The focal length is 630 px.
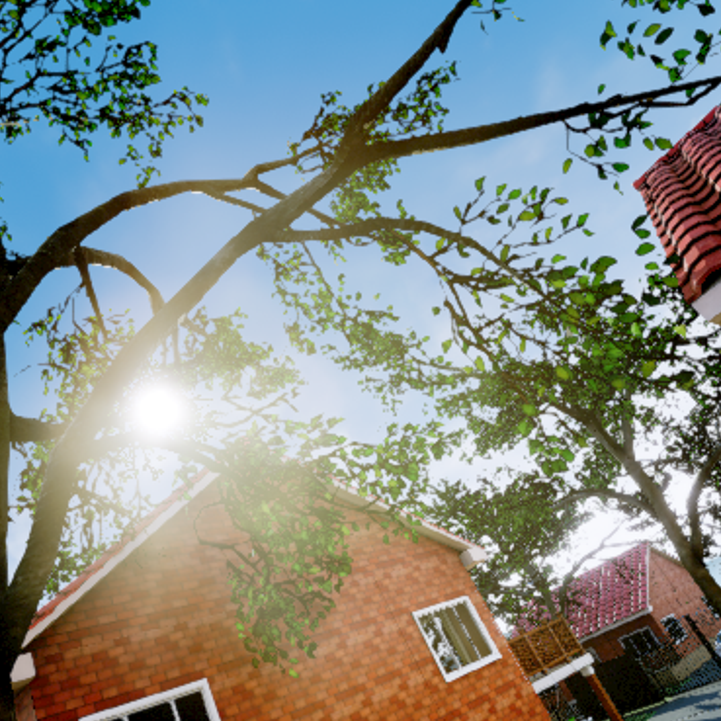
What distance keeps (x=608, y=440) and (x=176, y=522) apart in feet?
49.1

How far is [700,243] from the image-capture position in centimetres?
645

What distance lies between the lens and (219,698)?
28.6 ft

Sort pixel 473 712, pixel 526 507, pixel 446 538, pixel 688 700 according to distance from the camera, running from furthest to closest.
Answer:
pixel 688 700, pixel 526 507, pixel 446 538, pixel 473 712

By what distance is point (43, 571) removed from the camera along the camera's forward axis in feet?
17.6

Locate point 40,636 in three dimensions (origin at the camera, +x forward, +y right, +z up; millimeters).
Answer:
(7610, -4340, -3741)

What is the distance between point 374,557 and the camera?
12.9 metres

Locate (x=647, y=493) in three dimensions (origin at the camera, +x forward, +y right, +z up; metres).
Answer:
(19.88, 8.28, -4.07)

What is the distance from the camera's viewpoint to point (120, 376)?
19.5ft

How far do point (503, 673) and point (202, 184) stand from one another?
37.4 feet

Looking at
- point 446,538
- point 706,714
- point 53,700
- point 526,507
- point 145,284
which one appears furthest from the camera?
point 706,714

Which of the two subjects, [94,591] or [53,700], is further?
[94,591]

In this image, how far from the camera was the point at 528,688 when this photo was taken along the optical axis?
43.6 ft

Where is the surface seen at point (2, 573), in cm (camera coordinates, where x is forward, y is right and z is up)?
(541, -345, -206)

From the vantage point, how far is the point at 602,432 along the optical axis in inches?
814

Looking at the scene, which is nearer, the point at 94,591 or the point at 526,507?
the point at 94,591

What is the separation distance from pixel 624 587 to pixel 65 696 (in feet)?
127

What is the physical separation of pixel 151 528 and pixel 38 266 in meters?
4.42

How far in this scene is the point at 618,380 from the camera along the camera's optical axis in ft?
23.2

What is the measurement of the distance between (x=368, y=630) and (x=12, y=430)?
782 cm

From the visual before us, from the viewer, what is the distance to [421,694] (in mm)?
11296

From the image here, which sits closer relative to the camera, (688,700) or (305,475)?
(305,475)

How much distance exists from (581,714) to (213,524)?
1215 inches
